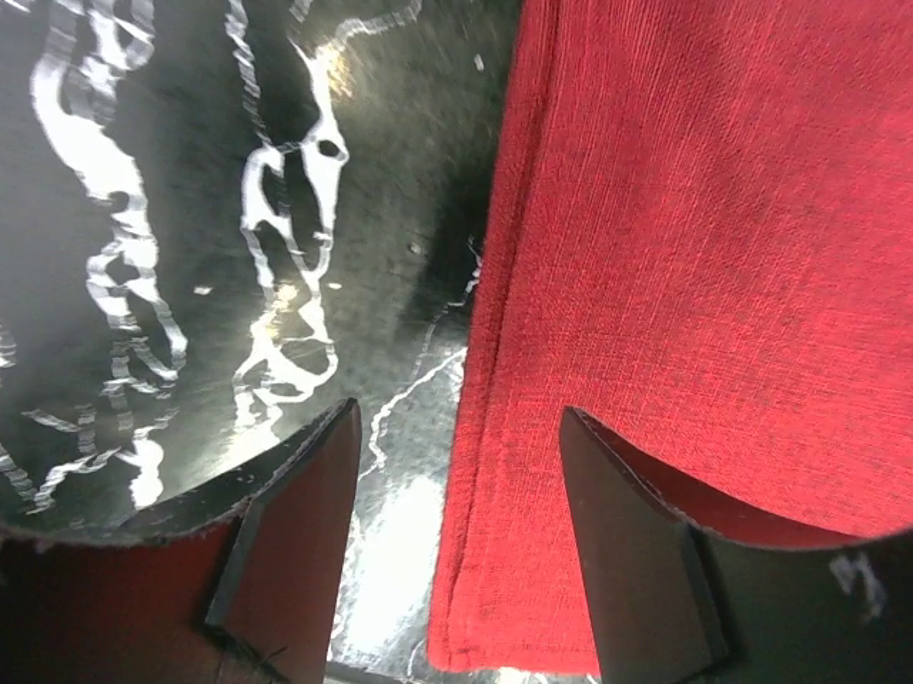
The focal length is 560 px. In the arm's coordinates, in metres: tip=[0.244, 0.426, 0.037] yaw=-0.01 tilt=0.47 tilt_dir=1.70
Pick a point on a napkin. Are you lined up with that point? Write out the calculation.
Napkin: at (685, 257)
Spot straight below the gripper: (461, 385)
Gap right in the picture ~ 0.060 m
Gap up in the picture ~ 0.041 m
Picture right, in the arm's axes = (cos(yaw), sin(yaw)) = (cos(-0.01), sin(-0.01)) = (1.000, -0.010)
Picture up, in the arm's axes = (-sin(yaw), cos(yaw)) = (0.010, 1.000)
Move = gap right * picture right + gap up * picture up = 0.060 * (1.000, -0.010) + 0.041 * (0.010, 1.000) = (0.060, 0.040) m
New position = tip + move = (0.244, 0.426) + (0.060, 0.040) = (0.304, 0.466) m
Length of the move = sqrt(0.060**2 + 0.040**2) = 0.072 m
Lined up (within 0.02 m)? 0.072 >= 0.02, so no
